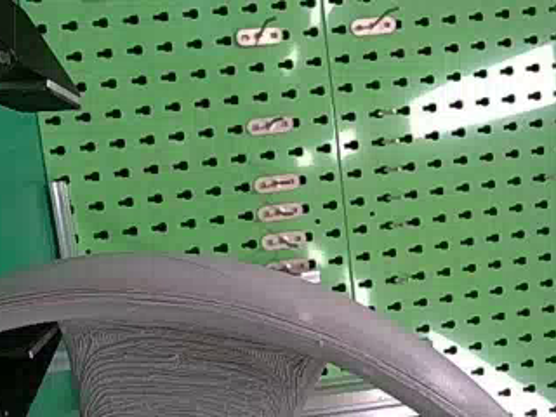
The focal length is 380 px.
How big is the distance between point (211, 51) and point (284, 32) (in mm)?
132

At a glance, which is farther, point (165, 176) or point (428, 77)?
point (428, 77)

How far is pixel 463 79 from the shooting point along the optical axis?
2.292 ft

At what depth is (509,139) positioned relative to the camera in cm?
72.1

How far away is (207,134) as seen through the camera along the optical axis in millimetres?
651

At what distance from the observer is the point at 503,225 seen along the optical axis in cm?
72.9

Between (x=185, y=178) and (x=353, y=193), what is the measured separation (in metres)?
0.296

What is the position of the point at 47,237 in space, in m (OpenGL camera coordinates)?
(-0.372, -0.046, -0.571)

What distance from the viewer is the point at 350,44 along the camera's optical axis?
2.171 ft

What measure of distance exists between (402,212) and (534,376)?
0.416 m

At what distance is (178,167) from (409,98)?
42.5 centimetres

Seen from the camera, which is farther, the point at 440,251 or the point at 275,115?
the point at 440,251

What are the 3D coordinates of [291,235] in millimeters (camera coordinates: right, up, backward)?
(21, -47, -664)

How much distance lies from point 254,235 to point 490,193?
441 mm

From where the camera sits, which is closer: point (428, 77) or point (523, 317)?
point (428, 77)

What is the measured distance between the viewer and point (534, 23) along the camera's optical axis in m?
0.714

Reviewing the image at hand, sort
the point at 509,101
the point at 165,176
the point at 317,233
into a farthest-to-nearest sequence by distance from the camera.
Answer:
1. the point at 509,101
2. the point at 317,233
3. the point at 165,176

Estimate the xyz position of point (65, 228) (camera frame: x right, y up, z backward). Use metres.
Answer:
(-0.354, -0.033, -0.592)

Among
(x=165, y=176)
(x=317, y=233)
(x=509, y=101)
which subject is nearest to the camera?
(x=165, y=176)

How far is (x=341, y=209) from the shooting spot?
676 millimetres

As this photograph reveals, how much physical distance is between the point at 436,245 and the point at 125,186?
56.6 cm

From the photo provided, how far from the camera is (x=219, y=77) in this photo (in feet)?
2.062

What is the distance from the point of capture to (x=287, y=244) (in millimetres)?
664
